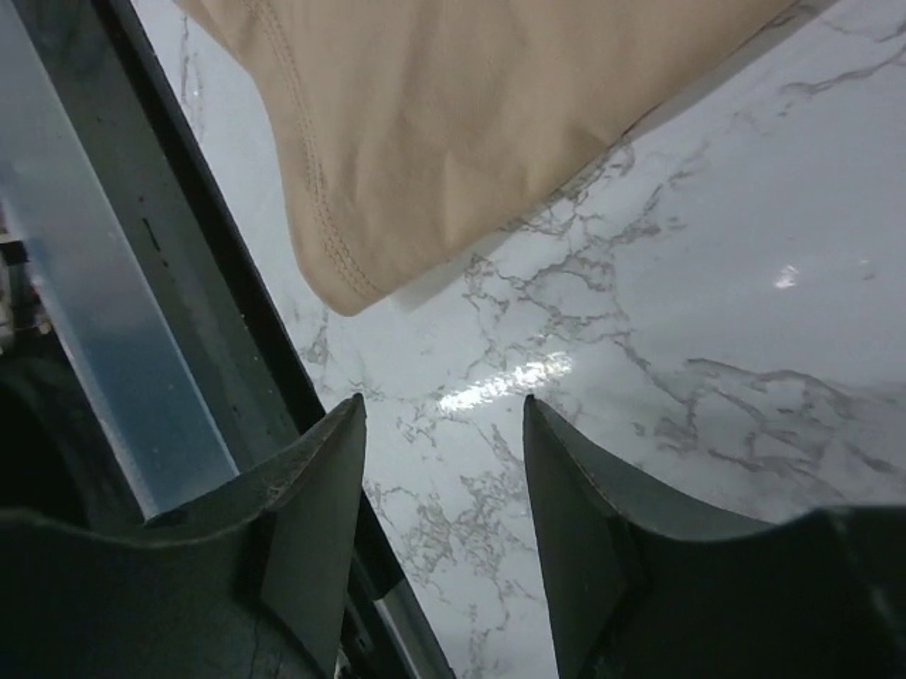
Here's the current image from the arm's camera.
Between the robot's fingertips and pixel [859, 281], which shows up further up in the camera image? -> In the camera image, pixel [859, 281] appears further up.
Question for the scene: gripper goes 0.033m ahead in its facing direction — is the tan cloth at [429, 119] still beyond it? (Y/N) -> Y
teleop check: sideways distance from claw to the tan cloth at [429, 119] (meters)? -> Approximately 0.003m to the left.
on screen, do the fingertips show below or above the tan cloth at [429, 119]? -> The fingertips appear below the tan cloth at [429, 119] in the camera image.
